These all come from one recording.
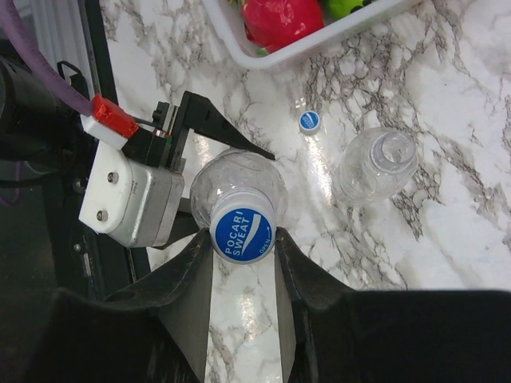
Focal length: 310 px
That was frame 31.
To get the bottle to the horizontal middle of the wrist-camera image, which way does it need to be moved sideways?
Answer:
left
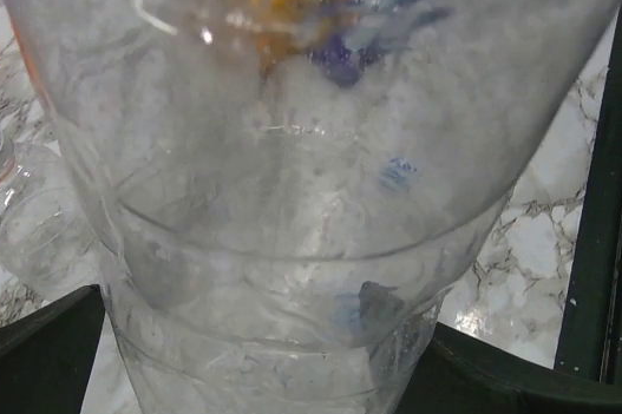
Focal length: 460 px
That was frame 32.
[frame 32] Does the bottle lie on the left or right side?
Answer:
left
